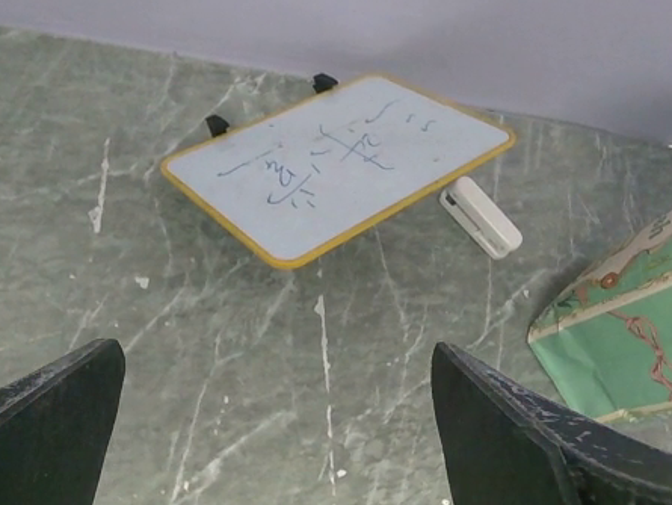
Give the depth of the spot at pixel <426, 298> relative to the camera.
657mm.

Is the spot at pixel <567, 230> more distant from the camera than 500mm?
Yes.

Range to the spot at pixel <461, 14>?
665mm.

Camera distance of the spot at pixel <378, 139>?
600mm.

